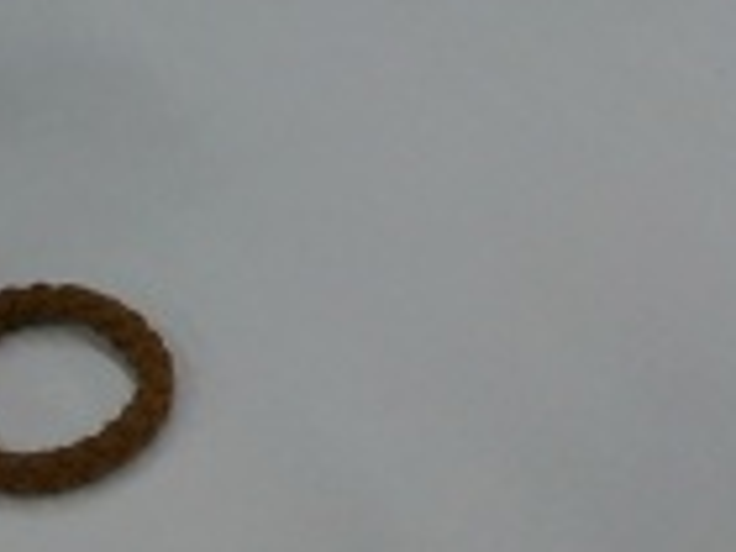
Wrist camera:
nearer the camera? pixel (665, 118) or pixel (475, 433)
pixel (475, 433)

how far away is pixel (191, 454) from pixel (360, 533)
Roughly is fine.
37 mm

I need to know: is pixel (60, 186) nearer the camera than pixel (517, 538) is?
no

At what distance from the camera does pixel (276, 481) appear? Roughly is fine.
217 mm

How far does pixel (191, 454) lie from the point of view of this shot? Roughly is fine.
221 mm

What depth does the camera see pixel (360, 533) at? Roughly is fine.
209 mm

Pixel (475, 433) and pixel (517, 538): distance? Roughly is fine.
25 mm

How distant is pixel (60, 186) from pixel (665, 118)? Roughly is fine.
152 mm

